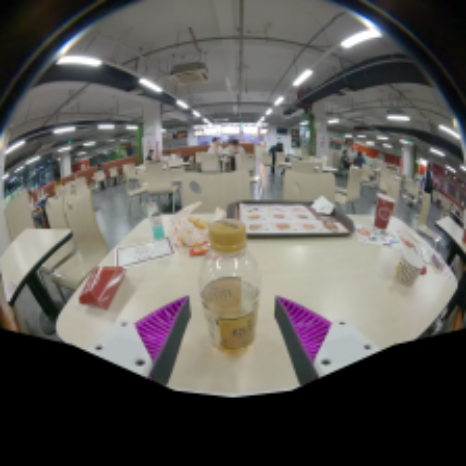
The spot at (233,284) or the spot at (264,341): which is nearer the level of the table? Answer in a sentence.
Of the spot at (233,284) and the spot at (264,341), the spot at (264,341) is lower.

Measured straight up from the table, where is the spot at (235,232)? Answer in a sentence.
Measured up from the table, the spot at (235,232) is at 18.0 cm.

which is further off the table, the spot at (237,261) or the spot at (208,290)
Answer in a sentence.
Of the spot at (237,261) and the spot at (208,290), the spot at (237,261) is higher.

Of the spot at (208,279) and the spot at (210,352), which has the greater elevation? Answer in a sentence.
The one that's higher is the spot at (208,279).

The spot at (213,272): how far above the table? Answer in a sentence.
The spot at (213,272) is 14.7 cm above the table.

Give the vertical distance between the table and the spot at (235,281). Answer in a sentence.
Relative to the table, the height of the spot at (235,281) is 14.2 cm.

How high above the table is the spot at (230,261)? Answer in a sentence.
The spot at (230,261) is 15.6 cm above the table.

